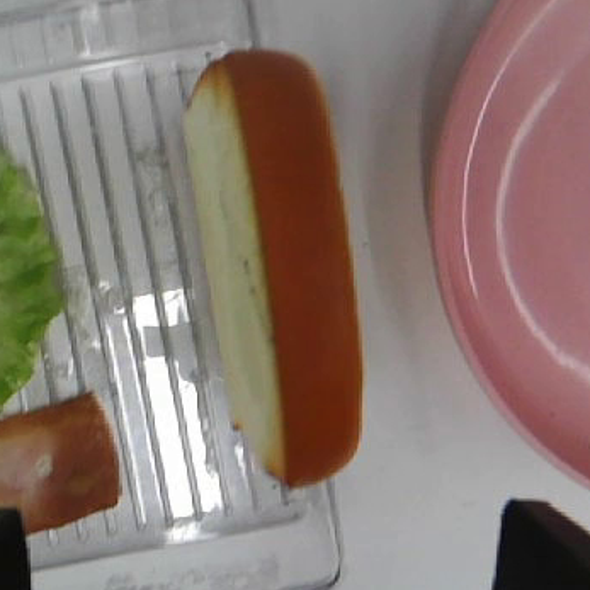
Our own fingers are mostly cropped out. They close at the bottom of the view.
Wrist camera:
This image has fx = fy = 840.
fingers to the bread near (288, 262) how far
2.6 inches
